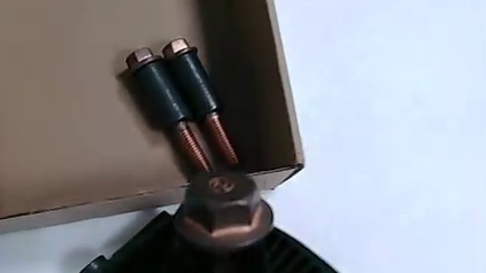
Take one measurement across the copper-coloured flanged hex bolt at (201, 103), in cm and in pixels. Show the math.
True size ≈ 1.6 cm
Endpoints: (192, 108), (217, 97)
Size in pixels = √((217 − 192)² + (108 − 97)²) = 27 px
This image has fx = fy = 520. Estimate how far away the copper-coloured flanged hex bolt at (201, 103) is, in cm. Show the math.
Depth = focal length × true size ÷ size in pixels = 520 × 1.6 ÷ 27 = 30.8 cm
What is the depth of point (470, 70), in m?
0.35
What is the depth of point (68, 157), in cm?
28.9
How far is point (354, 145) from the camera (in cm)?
32.2
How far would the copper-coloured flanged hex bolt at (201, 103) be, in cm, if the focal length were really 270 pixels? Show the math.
Depth = focal length × true size ÷ size in pixels = 270 × 1.6 ÷ 27 = 16.0 cm
